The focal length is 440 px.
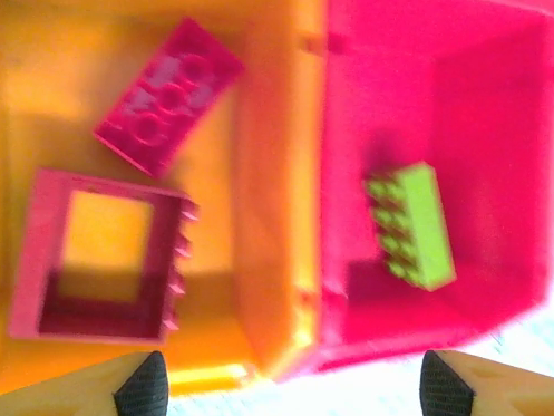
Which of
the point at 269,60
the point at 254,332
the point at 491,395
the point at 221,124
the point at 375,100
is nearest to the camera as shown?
the point at 491,395

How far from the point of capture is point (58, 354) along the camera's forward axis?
0.556 feet

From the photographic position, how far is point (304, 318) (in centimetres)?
15.4

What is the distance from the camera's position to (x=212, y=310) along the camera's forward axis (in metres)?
0.22

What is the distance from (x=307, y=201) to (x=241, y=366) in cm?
8.2

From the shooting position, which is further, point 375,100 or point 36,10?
point 375,100

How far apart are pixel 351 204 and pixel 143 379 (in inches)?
7.04

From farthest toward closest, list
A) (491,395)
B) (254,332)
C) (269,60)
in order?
(254,332)
(269,60)
(491,395)

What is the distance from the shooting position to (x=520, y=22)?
191 millimetres

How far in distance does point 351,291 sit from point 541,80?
0.461 feet

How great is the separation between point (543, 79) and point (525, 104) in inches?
0.50

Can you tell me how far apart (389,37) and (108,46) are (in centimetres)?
13.4

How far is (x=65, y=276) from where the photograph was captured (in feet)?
0.64

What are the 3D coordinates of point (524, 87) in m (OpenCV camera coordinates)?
(0.115, -0.056, 0.198)

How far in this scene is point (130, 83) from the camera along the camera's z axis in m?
0.20

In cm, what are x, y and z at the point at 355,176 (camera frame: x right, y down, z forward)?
(4.4, -1.7, 24.3)

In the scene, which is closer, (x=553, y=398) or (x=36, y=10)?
(x=553, y=398)

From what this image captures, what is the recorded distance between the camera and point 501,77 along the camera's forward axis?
0.687ft

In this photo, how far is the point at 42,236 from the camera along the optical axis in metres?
0.16

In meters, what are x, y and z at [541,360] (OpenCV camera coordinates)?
(0.195, 0.113, 0.313)

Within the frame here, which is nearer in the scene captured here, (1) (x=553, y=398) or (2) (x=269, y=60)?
(1) (x=553, y=398)

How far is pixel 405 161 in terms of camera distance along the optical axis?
25.3 cm
